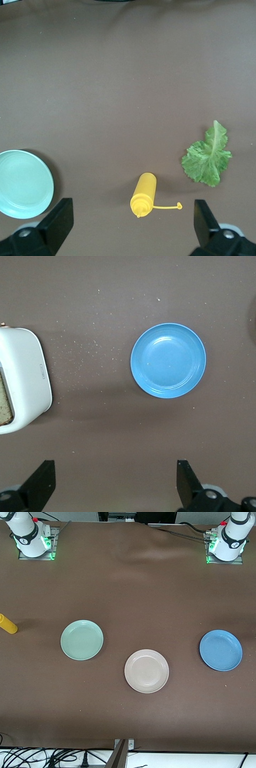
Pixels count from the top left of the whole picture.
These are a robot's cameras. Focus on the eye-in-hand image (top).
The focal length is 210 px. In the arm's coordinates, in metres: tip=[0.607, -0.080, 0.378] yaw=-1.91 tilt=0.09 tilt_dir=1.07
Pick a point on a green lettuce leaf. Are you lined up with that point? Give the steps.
Green lettuce leaf: at (207, 157)
Spot straight below the gripper: (156, 136)
Gap right in the image: about 0.129 m
Gap up in the image: about -0.050 m
Image right, in the arm's axes = (cos(yaw), sin(yaw)) = (cos(-1.91), sin(-1.91)) = (-0.333, -0.943)
Image up, in the arm's axes = (-sin(yaw), cos(yaw)) = (0.943, -0.333)
Move = gap right * image right + gap up * image up = 0.129 * (-0.333, -0.943) + (-0.050) * (0.943, -0.333) = (-0.090, -0.105) m
New position = tip + move = (0.607, -0.080) + (-0.090, -0.105) = (0.517, -0.185) m
Length of the move = sqrt((-0.090)^2 + (-0.105)^2) = 0.138 m
Lined up (within 0.02 m)? 0.138 >= 0.02, so no
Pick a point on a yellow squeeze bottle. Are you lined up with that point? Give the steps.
Yellow squeeze bottle: at (143, 193)
Spot straight below the gripper: (156, 136)
Gap right in the image: about -0.022 m
Gap up in the image: about -0.101 m
Image right, in the arm's axes = (cos(yaw), sin(yaw)) = (cos(-1.91), sin(-1.91)) = (-0.333, -0.943)
Image up, in the arm's axes = (-sin(yaw), cos(yaw)) = (0.943, -0.333)
Move = gap right * image right + gap up * image up = -0.022 * (-0.333, -0.943) + (-0.101) * (0.943, -0.333) = (-0.088, 0.054) m
New position = tip + move = (0.607, -0.080) + (-0.088, 0.054) = (0.519, -0.026) m
Length of the move = sqrt((-0.088)^2 + 0.054^2) = 0.103 m
Lined up (within 0.02 m)? 0.103 >= 0.02, so no
